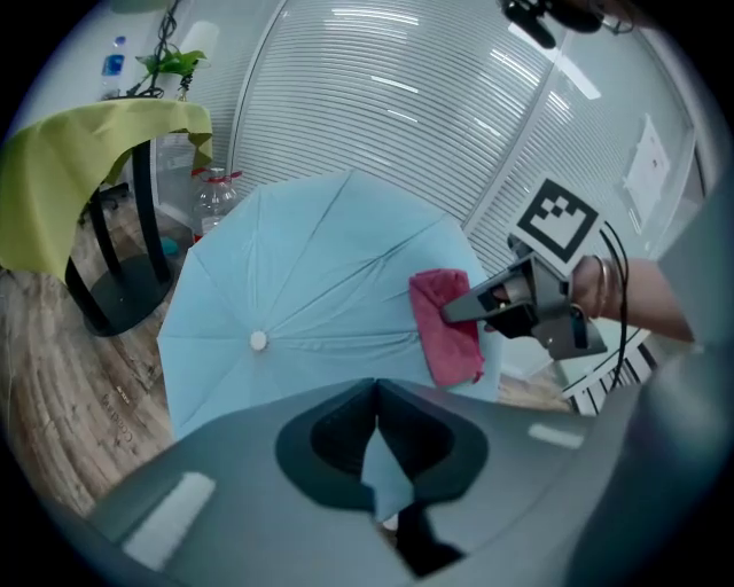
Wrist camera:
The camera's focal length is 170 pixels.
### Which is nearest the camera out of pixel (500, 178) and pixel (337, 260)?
pixel (337, 260)

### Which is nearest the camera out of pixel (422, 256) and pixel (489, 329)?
pixel (489, 329)

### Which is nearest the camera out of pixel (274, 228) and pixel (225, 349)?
pixel (225, 349)

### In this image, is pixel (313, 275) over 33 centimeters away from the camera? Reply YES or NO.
NO

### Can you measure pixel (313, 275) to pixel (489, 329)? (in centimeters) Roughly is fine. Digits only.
25

